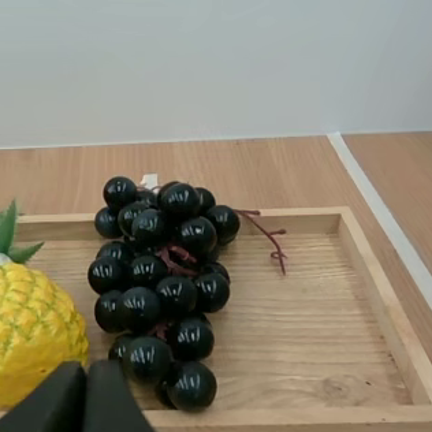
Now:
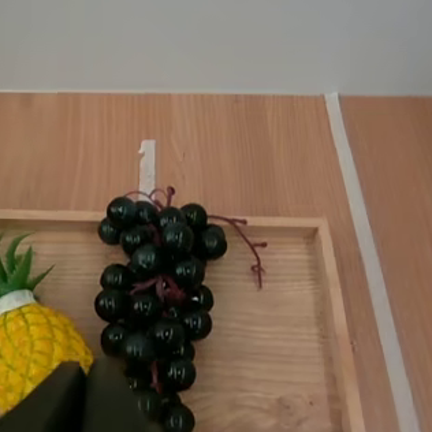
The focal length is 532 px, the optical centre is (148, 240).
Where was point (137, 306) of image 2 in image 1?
[138, 271]
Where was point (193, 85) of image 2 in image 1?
[193, 131]
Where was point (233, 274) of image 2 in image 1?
[250, 266]
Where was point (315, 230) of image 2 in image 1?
[337, 218]
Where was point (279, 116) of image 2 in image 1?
[283, 151]
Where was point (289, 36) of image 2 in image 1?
[282, 69]
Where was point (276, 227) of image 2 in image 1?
[294, 217]
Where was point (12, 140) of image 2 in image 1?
[11, 181]
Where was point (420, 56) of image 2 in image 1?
[414, 85]
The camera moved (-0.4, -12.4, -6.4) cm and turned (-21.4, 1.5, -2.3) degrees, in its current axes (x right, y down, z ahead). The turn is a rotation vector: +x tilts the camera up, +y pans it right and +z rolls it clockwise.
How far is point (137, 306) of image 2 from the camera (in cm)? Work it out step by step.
Match in image 1: (138, 271)
Lens distortion: small
With the camera's turn undone = (138, 271) rotated by (21.4, -1.5, 2.3) degrees = (126, 66)
Parallax in y = 66 − 306 = -240 px
Pixels from centre = 66 − 240 = -174 px
Depth = (focal length × move down − pixels from centre × move ahead) ÷ parallax = (532 × (-12.4) − (-174) × (-6.4)) ÷ (-240) = (-6596.8 − 1113.6) ÷ (-240) = -7710.4 ÷ (-240) = 32.1 cm
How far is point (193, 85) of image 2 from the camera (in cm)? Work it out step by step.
Match in image 1: (193, 131)
Lens distortion: small
With the camera's turn undone = (193, 131) rotated by (21.4, -1.5, 2.3) degrees = (195, -102)
Parallax in y = -102 − 85 = -187 px
Pixels from centre = -102 − 240 = -342 px
Depth = (focal length × move down − pixels from centre × move ahead) ÷ parallax = (532 × (-12.4) − (-342) × (-6.4)) ÷ (-187) = (-6596.8 − 2188.8) ÷ (-187) = -8785.6 ÷ (-187) = 47.0 cm
